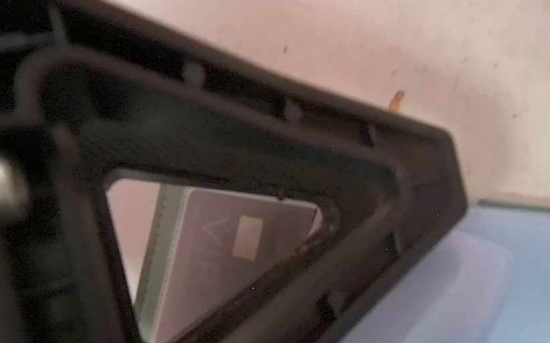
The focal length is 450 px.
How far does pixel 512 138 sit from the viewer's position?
0.317ft

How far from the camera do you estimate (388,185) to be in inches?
2.86

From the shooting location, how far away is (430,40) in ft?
0.38

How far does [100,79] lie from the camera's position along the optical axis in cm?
5.2

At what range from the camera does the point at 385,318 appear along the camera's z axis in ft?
0.31

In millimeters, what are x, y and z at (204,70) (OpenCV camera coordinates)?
(-9, -11, 60)

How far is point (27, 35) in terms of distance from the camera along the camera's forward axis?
5.0cm

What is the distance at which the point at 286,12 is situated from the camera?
5.79 inches

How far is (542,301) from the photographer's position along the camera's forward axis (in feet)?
0.26

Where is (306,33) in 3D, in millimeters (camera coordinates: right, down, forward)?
(9, -37, 140)

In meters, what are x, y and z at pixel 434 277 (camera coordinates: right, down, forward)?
(0.033, 0.021, 0.091)

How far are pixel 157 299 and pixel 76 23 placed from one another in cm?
11.2

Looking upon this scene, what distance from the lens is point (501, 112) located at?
99mm
